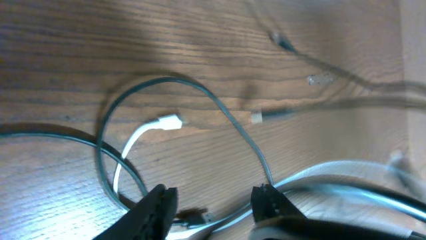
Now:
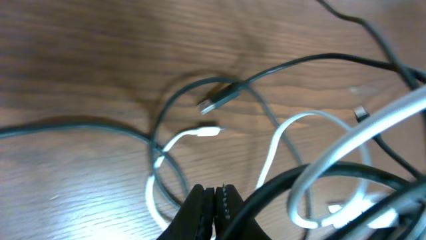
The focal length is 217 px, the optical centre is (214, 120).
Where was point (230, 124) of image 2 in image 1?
[191, 119]
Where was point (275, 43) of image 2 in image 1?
[230, 38]
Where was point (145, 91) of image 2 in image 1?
[94, 93]
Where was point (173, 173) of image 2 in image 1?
[129, 176]
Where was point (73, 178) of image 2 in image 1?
[16, 192]
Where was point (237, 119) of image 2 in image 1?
[196, 115]
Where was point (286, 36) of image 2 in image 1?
[241, 30]
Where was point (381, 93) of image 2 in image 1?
[336, 80]
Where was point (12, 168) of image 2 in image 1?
out of view
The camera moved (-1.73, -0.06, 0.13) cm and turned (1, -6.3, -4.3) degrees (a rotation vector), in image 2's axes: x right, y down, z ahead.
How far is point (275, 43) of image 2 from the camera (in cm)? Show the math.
Match in image 1: (230, 38)
Lens distortion: small
Without the rotation = (230, 38) rotated by (-1, 6.3, 4.3) degrees = (260, 43)
Disparity in x = 260 - 275 = -15 px
Pixels from centre = 260 - 214 = 46 px
Depth = (focal length * move right - pixels from centre * move ahead) / disparity = (217 * (-1.73) - 46 * 0.13) / (-15) = (-375.41 - 5.98) / (-15) = -381.39 / (-15) = 25.4 cm
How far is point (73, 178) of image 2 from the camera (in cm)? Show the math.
Match in image 1: (16, 192)
Lens distortion: small
Without the rotation = (16, 192) rotated by (-1, 6.3, 4.3) degrees = (51, 177)
Disparity in x = 51 - 73 = -22 px
Pixels from centre = 51 - 214 = -163 px
Depth = (focal length * move right - pixels from centre * move ahead) / disparity = (217 * (-1.73) - (-163) * 0.13) / (-22) = (-375.41 - (-21.19)) / (-22) = -354.22 / (-22) = 16.1 cm
